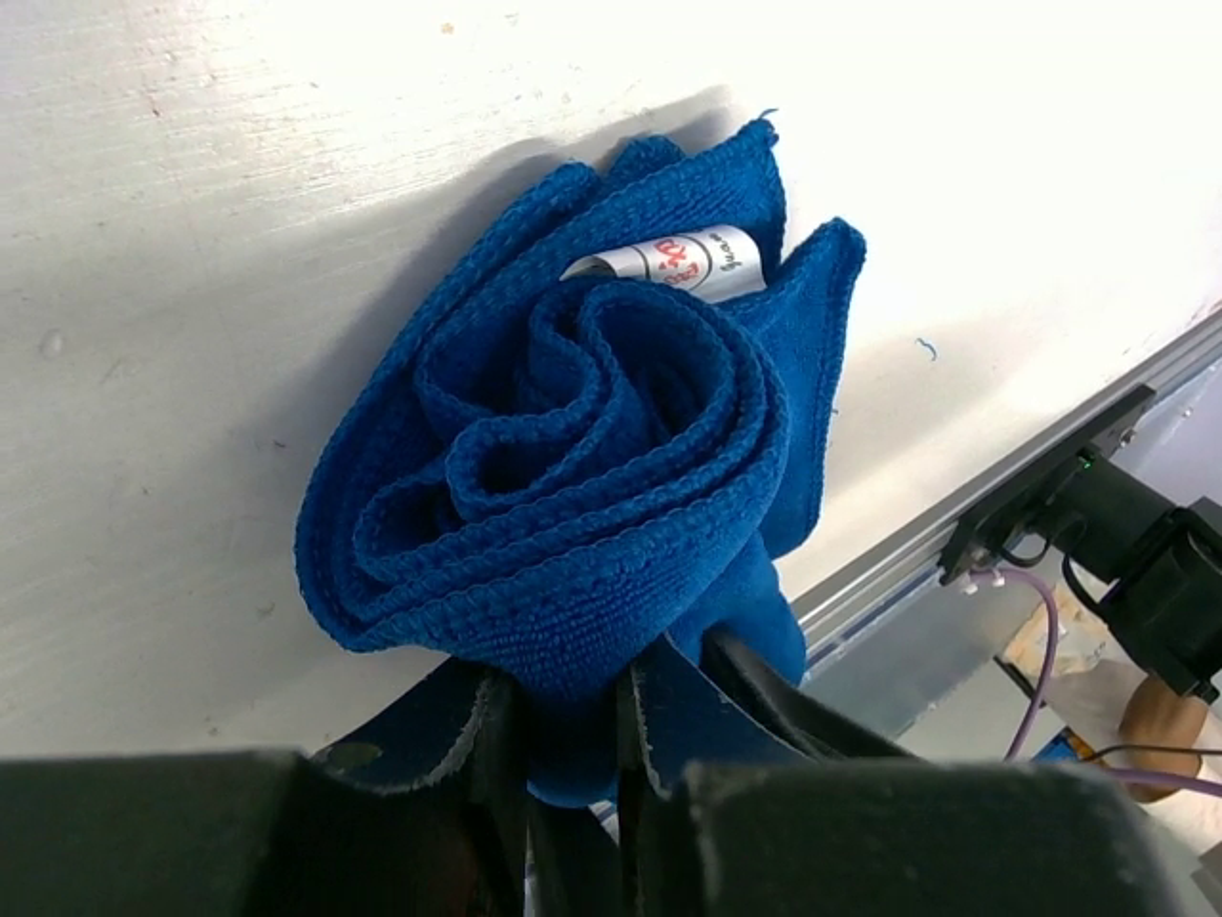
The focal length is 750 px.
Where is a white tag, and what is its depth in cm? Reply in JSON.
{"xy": [711, 262], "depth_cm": 12.5}
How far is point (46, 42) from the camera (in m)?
0.076
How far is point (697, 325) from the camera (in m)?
0.111
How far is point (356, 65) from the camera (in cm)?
9.4
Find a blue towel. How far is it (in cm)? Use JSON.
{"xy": [569, 472], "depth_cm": 10.2}
